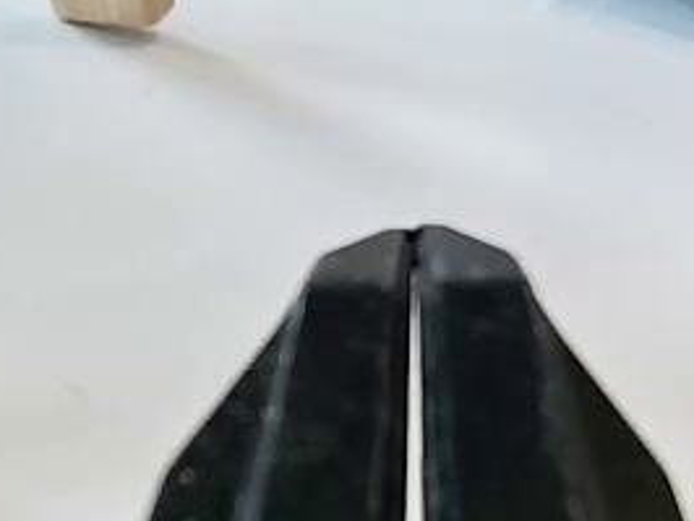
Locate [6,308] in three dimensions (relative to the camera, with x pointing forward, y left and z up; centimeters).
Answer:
(15.3, 6.3, -0.9)

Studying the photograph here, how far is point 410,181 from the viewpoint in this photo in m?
0.227

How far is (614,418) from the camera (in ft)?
0.223

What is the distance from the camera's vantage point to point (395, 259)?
0.088 metres

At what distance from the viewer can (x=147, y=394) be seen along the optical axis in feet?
0.473

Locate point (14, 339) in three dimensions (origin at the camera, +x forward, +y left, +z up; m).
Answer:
(0.148, 0.060, -0.014)

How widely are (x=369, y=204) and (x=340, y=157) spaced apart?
25mm

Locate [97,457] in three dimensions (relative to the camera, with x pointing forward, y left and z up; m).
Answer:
(0.133, 0.040, -0.032)

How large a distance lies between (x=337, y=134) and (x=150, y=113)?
0.055 meters

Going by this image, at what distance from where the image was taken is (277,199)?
20.3 centimetres

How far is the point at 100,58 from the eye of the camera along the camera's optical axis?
245mm

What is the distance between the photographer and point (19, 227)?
17.0cm

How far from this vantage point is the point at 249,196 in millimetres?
201

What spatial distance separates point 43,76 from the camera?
0.746ft
